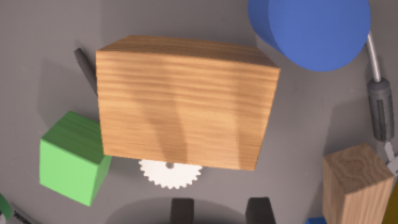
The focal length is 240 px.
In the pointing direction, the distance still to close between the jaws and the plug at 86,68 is 6 centimeters.
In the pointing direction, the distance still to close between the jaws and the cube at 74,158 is 3 centimeters.
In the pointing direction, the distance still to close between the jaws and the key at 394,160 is 5 centimeters.
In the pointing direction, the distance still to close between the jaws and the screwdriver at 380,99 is 5 centimeters.
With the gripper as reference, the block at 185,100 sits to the left.
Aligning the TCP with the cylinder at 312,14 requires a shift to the right.
